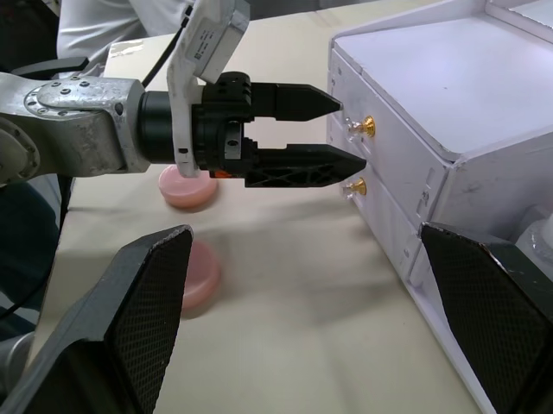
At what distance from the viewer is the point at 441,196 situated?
6.47 inches

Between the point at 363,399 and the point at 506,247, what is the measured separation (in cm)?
15.5

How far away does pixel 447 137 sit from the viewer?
0.159m

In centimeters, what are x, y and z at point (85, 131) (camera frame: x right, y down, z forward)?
(-11.0, -4.3, 19.4)

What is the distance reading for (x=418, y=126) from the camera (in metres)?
0.170

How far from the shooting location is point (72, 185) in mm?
345

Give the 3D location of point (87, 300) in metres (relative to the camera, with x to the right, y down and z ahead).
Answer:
(-0.035, 0.017, 0.062)

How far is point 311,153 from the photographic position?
20.3 centimetres

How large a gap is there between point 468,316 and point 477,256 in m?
0.015

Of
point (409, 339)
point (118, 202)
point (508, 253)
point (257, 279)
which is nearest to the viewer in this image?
point (508, 253)

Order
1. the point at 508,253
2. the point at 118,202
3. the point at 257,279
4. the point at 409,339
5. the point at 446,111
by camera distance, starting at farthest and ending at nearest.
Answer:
the point at 118,202 > the point at 257,279 > the point at 409,339 > the point at 446,111 > the point at 508,253

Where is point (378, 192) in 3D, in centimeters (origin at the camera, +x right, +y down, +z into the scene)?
(7.0, -0.9, 23.2)

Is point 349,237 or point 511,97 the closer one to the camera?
point 511,97

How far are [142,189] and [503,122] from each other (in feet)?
0.973

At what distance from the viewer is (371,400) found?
0.624 ft

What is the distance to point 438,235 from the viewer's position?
93 millimetres

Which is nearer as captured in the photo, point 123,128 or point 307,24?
point 123,128

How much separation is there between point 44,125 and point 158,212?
13.1 centimetres

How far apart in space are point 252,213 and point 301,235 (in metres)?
0.050

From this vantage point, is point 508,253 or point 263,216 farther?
point 263,216

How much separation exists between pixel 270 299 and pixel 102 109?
16.1cm

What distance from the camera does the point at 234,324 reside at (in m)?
0.228

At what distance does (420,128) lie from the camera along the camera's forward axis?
6.65 inches
